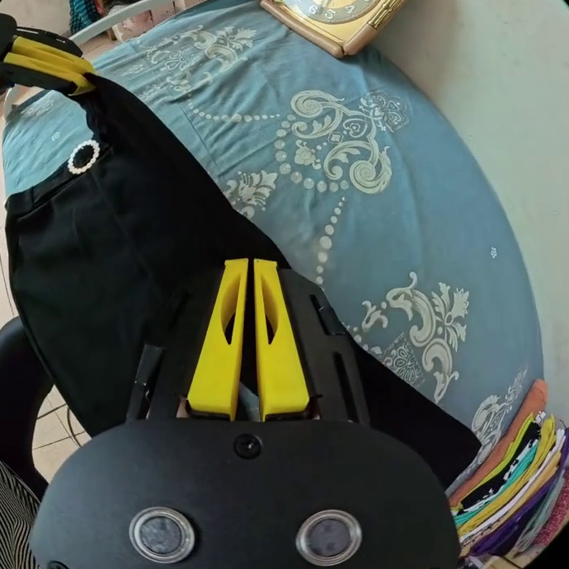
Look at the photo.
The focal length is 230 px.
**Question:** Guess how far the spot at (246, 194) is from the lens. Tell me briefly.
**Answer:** About 35.0 cm.

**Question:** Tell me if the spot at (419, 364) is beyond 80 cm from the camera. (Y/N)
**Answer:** N

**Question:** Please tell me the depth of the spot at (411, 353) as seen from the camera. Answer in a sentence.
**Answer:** I'd estimate 37.6 cm.

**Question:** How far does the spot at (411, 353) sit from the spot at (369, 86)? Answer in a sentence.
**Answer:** I get 57.9 cm.

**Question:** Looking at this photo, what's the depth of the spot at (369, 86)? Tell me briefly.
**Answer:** Somewhere near 40.5 cm.

